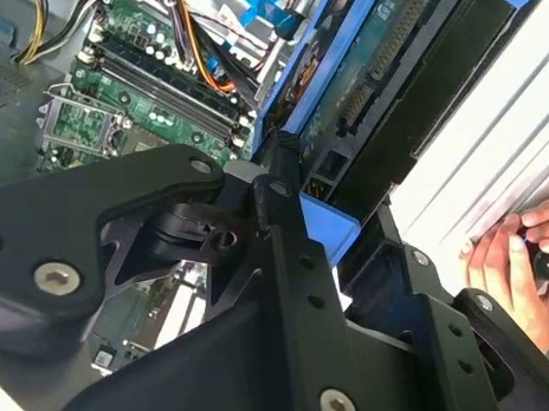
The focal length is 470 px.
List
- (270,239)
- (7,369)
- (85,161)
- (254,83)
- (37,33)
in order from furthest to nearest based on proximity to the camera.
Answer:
(85,161), (37,33), (254,83), (270,239), (7,369)

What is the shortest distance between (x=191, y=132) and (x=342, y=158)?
34.0 centimetres

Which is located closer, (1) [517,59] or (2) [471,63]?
(2) [471,63]

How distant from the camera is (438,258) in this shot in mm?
513

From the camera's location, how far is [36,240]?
7.0cm

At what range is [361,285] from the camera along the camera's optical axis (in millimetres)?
129

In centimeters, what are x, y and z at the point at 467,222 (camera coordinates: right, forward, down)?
(20.5, 48.9, 1.8)

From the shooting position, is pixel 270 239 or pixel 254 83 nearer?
pixel 270 239

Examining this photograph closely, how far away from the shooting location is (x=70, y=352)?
0.067 m

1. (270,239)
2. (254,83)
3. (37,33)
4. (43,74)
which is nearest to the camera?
(270,239)

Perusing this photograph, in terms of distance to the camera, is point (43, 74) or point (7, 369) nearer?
point (7, 369)

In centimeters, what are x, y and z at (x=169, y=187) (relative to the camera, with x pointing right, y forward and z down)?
(-2.1, 9.7, -0.4)

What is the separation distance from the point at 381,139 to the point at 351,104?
0.47 inches

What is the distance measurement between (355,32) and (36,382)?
0.114 meters

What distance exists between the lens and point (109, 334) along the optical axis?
0.433 m

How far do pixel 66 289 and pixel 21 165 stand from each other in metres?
0.445

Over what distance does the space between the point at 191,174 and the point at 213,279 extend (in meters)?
0.025

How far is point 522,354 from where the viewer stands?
99 mm

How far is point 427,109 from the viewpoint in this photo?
115 mm

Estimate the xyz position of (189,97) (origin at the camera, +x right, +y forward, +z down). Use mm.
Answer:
(-75, 423, -97)

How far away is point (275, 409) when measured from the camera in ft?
0.211

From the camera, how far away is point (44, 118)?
0.425m

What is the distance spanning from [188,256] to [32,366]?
0.152 ft
